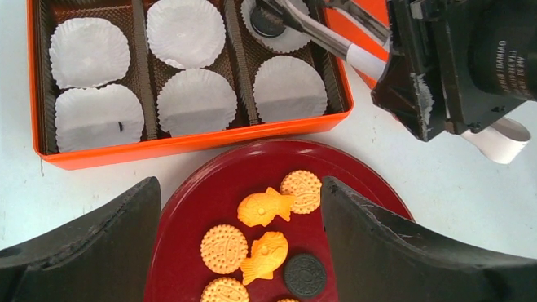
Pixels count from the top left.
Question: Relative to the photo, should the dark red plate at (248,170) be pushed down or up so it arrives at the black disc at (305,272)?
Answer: Down

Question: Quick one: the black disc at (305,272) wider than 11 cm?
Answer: No

